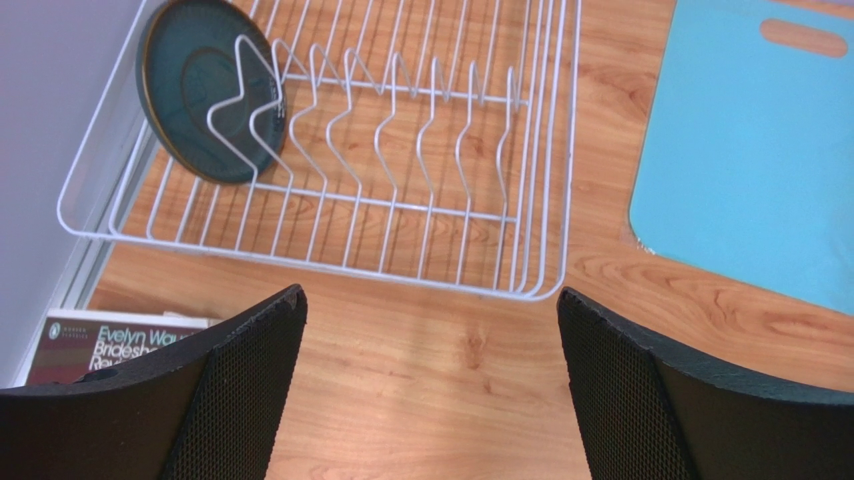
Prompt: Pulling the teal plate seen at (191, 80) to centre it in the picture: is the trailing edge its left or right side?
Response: left

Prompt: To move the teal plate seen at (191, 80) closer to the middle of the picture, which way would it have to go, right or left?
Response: right

